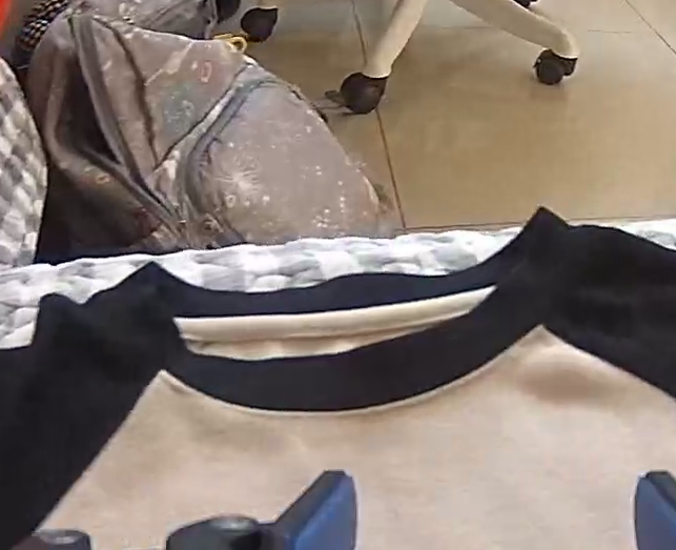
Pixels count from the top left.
How far from pixel 75,494 is pixel 308,398, in metres? Return JSON.
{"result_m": 0.077}

Camera distance of the sweatshirt seen at 396,486, in metres? Return JSON.
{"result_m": 0.216}

is the camera less than 0.56 m away from pixel 183,425
Return JSON.
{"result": true}

what's the real distance pixel 557,343 to the sweatshirt seen at 396,486
(in metres) Return JSON.
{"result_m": 0.074}

